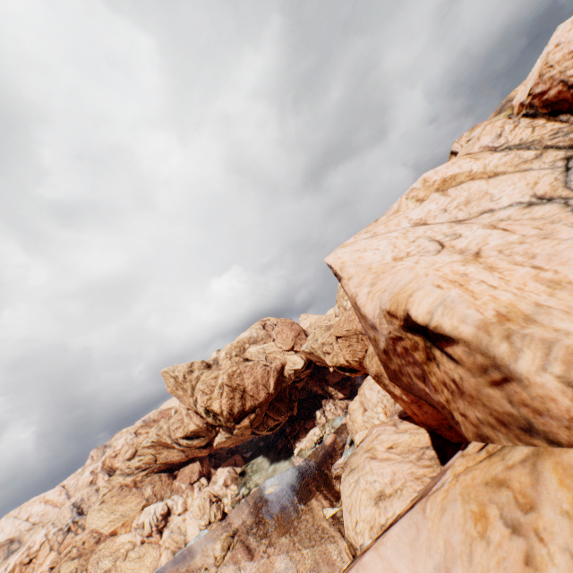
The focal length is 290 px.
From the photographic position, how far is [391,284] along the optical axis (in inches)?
392

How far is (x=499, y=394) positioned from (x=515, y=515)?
6.93ft

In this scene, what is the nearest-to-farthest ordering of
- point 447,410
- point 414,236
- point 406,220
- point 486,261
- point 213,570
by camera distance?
point 447,410 < point 486,261 < point 414,236 < point 406,220 < point 213,570

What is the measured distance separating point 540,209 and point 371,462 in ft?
59.3

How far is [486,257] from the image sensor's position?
988 centimetres

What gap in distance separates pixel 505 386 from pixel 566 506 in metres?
1.98

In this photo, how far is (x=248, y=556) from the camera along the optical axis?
5422 cm

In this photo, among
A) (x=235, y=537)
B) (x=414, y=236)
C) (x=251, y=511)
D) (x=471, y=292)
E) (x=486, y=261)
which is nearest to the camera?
(x=471, y=292)

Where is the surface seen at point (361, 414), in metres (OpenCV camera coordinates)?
(15.71, 27.00, 60.22)

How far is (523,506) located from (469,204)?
1236 centimetres

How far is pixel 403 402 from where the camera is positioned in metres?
20.7

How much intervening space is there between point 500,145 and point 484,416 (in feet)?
49.0

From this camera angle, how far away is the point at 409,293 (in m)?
8.82

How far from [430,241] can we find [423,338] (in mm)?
5975

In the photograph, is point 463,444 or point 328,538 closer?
point 463,444

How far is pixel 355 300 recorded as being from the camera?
11.0 metres

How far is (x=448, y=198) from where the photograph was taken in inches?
582

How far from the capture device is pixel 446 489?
646cm

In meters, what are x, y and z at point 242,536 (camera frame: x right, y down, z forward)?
(-9.84, 55.55, 63.59)

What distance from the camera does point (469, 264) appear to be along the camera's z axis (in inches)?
375

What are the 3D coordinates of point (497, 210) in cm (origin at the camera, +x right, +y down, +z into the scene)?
(917, -329, 1246)

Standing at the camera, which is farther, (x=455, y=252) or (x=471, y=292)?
(x=455, y=252)

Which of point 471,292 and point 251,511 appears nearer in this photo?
point 471,292
